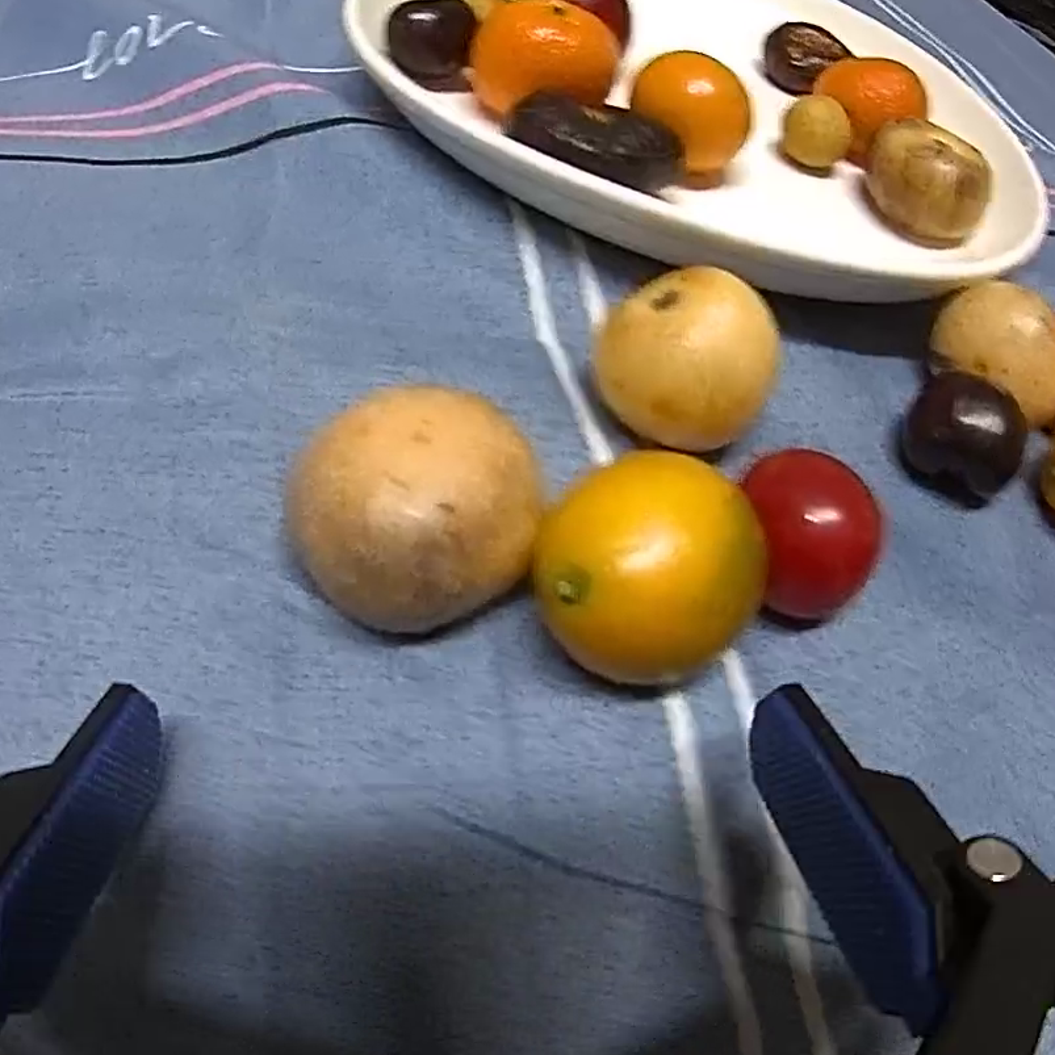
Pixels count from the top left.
Q: Given the round tan fruit at (414,510), is the pale yellow fruit at (686,359) left or right of it in the image?
A: right
Q: Which direction, right or left, would a robot push the round tan fruit at (414,510) to get it to the red tomato at (815,536)?
A: right
Q: Suppose the fingers open to 9 centimeters. Is the round tan fruit at (414,510) too wide to slip between them? Yes or no?
A: No
Q: The direction from the pale yellow fruit at (686,359) to the red tomato at (815,536) in the image: down or up?
A: down
